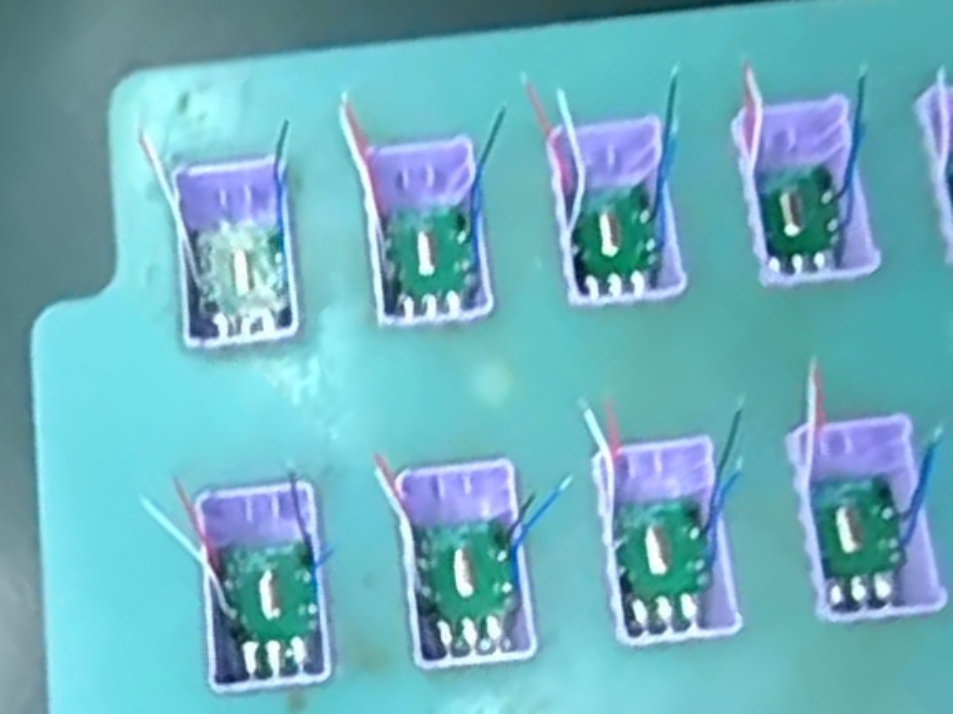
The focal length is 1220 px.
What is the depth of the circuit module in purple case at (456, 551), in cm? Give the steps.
Edges: (446, 464), (472, 666)
Real span ≈ 3.3 cm
Span in the image = √((472 - 446)² + (666 - 464)²) = 204 px
Distance = focal length × real span / span in the image = 1220 × 3.3 / 204 = 19.7 cm
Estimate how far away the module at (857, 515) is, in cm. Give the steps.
Edges: (850, 419), (887, 619)
Real span ≈ 3.3 cm
Span in the image = √((887 - 850)² + (619 - 419)²) = 203 px
Distance = focal length × real span / span in the image = 1220 × 3.3 / 203 = 19.8 cm
